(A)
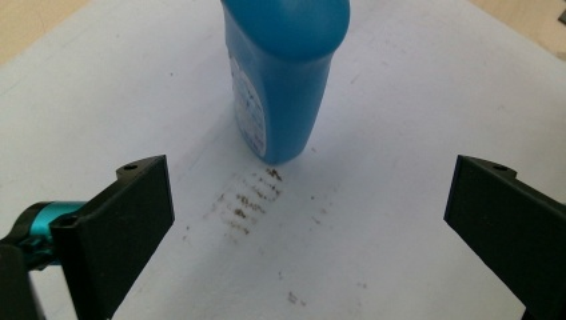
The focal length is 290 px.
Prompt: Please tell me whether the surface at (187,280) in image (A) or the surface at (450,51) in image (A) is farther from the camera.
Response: the surface at (450,51) in image (A)

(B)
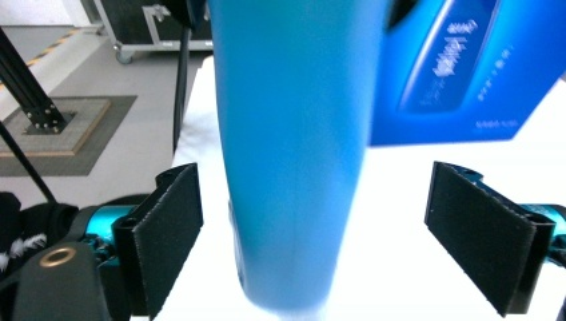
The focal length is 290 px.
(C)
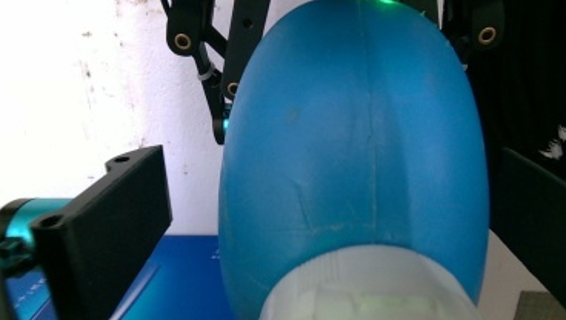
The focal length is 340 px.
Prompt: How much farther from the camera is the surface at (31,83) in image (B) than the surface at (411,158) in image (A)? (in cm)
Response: 95.0 centimeters

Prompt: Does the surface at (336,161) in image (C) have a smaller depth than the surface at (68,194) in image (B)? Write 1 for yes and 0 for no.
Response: 1

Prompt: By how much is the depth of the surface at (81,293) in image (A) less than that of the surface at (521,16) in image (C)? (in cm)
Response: 24.2 centimeters

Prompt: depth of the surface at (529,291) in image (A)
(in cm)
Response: around 7.0 centimeters

